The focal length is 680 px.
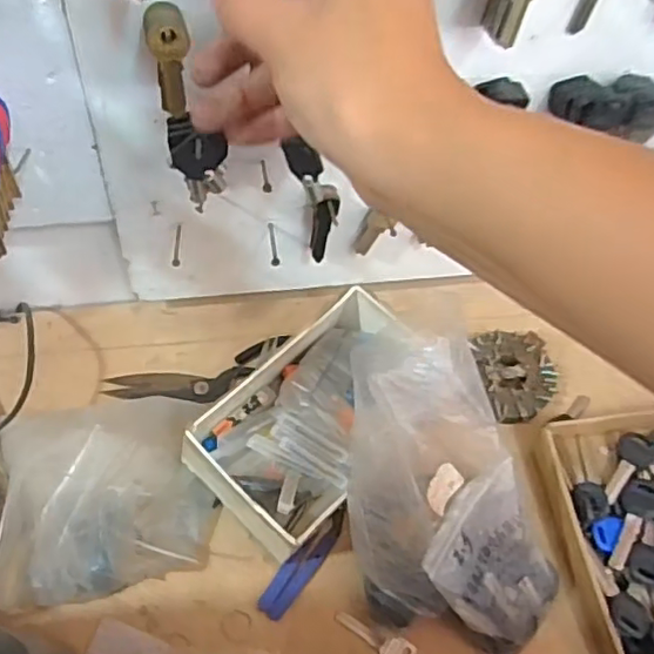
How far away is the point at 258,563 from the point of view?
1.617ft

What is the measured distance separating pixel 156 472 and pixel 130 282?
0.522 ft

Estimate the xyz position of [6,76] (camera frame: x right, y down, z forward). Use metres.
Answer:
(-0.185, -0.142, 0.378)

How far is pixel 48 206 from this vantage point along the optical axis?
1.528 ft

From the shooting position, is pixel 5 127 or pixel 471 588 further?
pixel 471 588

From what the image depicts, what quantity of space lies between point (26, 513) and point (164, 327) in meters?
0.207

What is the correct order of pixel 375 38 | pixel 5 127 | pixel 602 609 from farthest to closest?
pixel 602 609 > pixel 5 127 > pixel 375 38

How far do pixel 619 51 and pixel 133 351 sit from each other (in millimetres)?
401

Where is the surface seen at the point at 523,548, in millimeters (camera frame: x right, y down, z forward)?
(128, 153, 477)

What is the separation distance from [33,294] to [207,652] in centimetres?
33.4

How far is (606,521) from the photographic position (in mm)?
532

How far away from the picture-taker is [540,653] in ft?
1.607

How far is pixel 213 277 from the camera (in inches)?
21.75

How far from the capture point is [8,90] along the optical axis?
385 millimetres

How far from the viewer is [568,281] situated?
0.188 meters

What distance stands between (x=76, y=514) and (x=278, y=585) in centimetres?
15.7

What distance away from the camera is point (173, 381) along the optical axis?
553mm

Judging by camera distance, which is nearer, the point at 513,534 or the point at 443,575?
the point at 443,575

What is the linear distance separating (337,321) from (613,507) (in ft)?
0.816

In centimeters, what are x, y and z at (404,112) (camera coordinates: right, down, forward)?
(1.9, -5.9, 20.7)

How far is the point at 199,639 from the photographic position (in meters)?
0.463

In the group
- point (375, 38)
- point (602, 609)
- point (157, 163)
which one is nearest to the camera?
point (375, 38)
